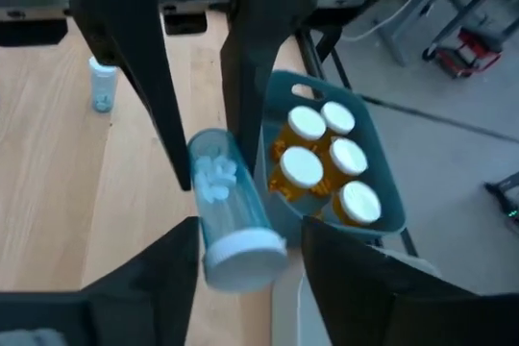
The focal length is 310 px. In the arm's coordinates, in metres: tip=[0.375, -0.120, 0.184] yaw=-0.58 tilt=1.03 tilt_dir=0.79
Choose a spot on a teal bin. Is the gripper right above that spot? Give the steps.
Teal bin: pixel (285, 212)
Going straight down, the gripper lands at: (249, 227)
Offset right in the picture ≈ 0.090 m
Offset up in the picture ≈ 0.087 m
Picture right, in the arm's axes = (cos(yaw), sin(yaw)) = (cos(-0.58), sin(-0.58)) = (0.836, -0.548)
Picture up, in the arm's axes = (-sin(yaw), cos(yaw)) = (0.548, 0.836)
Move = offset right · picture right + offset up · picture up = 0.090 · (0.836, -0.548) + 0.087 · (0.548, 0.836) = (0.123, 0.023) m
Target = tip + move = (0.375, -0.120) + (0.123, 0.023) = (0.498, -0.097) m
Distance to move = √(0.123² + 0.023²) = 0.125 m
Lined up (within 0.02 m)? 0.125 ≥ 0.02, so no
